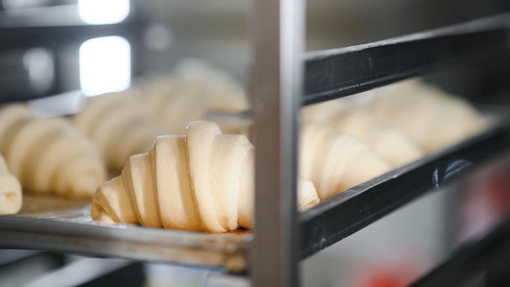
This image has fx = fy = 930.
depth from camera for the croissant at column 189, row 184
[A] 60 centimetres [B] 29 centimetres [C] 14 centimetres
Answer: A
I want to know how far the point at column 200, row 142 is from the camera.
[A] 89 centimetres [B] 60 centimetres [C] 133 centimetres [D] 40 centimetres
Answer: B
Give the depth of the point at column 260, row 215 relative to the camera.
[A] 55 centimetres [B] 34 centimetres [C] 90 centimetres [D] 145 centimetres
Answer: A
Estimate the distance from the camera to the point at column 227, row 185.
[A] 14 centimetres [B] 29 centimetres [C] 59 centimetres
Answer: C
Camera distance of the point at column 132, row 182?
[A] 113 centimetres [B] 212 centimetres [C] 395 centimetres [D] 61 centimetres
Answer: D
Let me check the distance from the point at column 260, row 215 to the croissant at column 189, row 184.
[A] 11 centimetres [B] 7 centimetres [C] 4 centimetres
Answer: B
